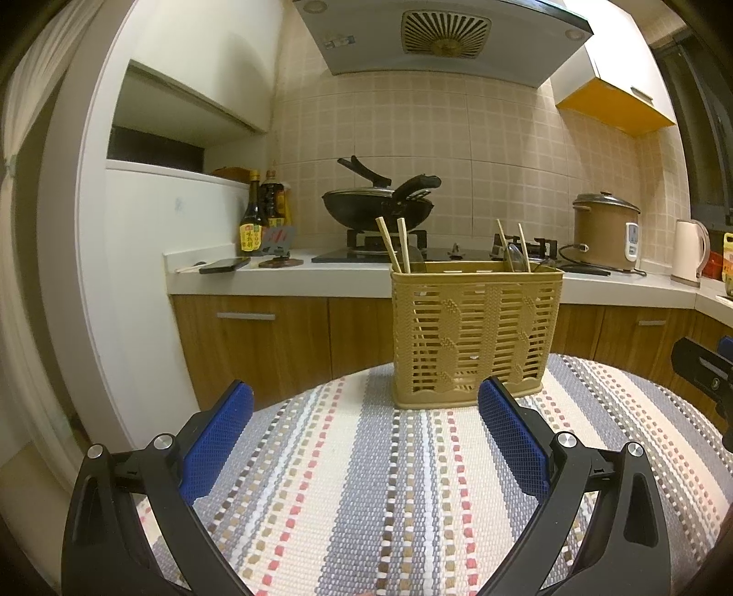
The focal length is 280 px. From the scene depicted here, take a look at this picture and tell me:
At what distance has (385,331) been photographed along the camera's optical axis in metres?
0.515

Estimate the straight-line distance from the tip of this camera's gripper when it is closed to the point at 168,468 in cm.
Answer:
9.5

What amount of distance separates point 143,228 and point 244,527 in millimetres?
592

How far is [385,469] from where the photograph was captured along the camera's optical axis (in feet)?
0.679

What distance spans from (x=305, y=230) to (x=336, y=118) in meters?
0.476

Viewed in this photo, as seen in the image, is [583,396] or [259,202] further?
[259,202]

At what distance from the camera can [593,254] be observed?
68.2cm

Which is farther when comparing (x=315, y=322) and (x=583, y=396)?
(x=315, y=322)

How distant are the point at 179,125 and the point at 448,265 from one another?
1008mm

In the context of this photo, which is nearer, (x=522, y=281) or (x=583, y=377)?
(x=522, y=281)

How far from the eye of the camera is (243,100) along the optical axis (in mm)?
736

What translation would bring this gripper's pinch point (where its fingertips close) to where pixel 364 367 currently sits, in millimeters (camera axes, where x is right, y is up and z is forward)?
(-3, -88, 414)

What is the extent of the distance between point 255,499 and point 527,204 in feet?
3.894

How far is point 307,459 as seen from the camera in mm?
219

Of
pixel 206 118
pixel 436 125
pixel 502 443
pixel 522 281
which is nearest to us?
pixel 502 443

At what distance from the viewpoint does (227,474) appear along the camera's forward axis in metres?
0.192

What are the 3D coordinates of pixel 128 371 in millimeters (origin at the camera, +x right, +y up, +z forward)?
(-486, -136, 413)

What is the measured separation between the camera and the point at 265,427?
259mm

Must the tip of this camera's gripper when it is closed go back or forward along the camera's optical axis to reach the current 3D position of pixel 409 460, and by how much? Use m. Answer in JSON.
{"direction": "forward", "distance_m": 0.083}

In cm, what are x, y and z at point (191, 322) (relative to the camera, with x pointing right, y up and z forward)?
(-40.7, -4.1, 56.7)

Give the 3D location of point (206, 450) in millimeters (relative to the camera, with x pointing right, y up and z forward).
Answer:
(-49, -45, 68)

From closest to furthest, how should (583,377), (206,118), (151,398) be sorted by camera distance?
1. (583,377)
2. (151,398)
3. (206,118)

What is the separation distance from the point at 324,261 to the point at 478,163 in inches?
30.09

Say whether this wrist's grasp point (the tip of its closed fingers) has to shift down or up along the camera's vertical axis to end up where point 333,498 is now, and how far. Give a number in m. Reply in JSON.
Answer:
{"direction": "down", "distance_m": 0.113}

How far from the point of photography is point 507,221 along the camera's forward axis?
3.167ft

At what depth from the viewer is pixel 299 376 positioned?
568 mm

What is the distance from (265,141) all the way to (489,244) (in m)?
0.993
